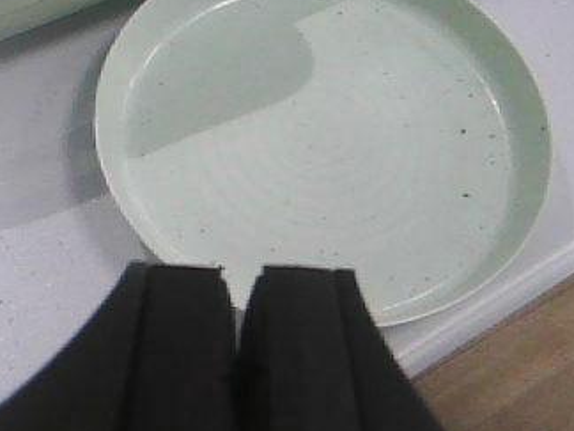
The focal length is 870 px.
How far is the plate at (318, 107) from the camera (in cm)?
35.0
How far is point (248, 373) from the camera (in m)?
0.10
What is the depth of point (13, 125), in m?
0.36
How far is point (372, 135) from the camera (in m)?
0.36
